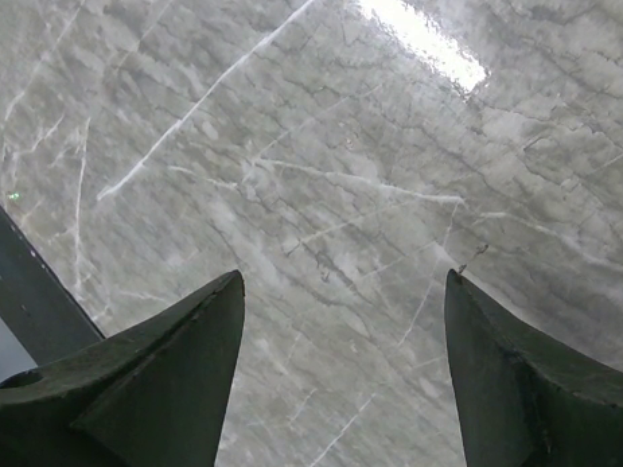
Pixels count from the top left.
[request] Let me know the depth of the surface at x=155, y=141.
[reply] ~0.263m.
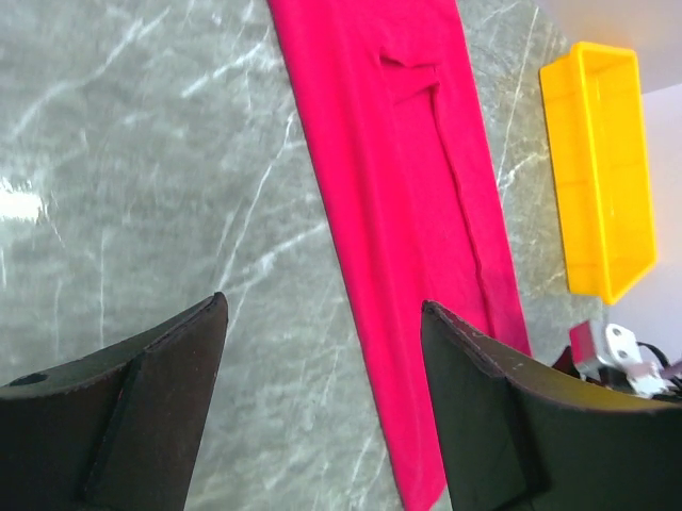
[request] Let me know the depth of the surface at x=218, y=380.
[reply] ~0.295m.
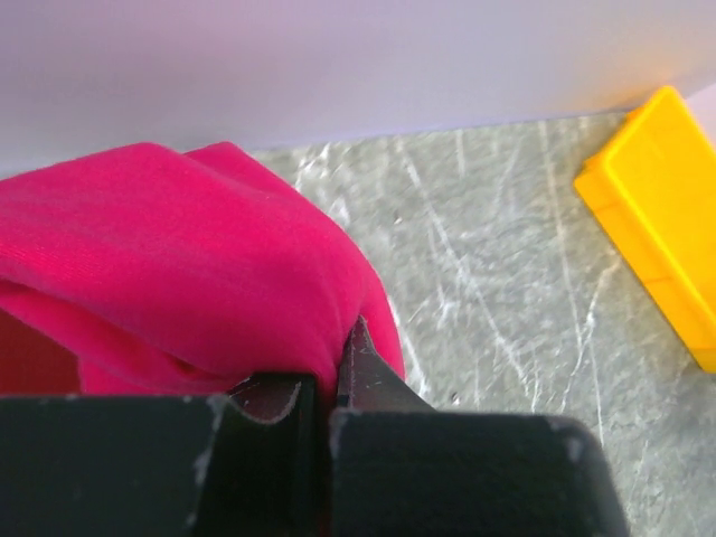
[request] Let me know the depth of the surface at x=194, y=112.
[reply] ~0.334m.
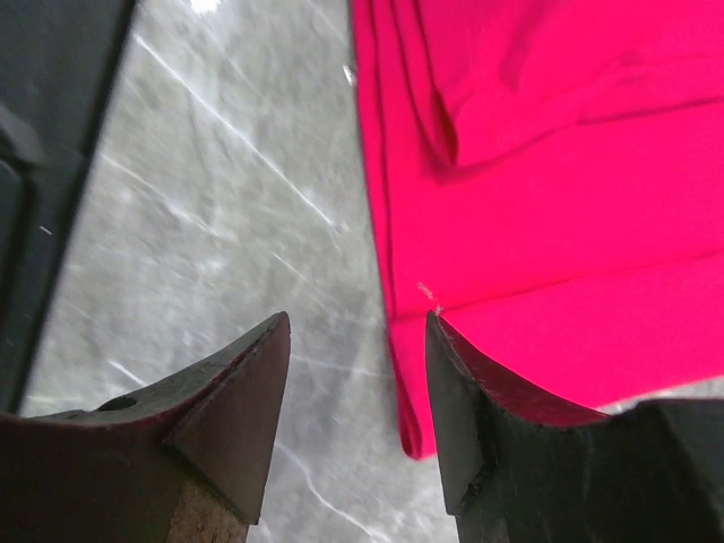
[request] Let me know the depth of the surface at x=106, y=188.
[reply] ~0.156m.
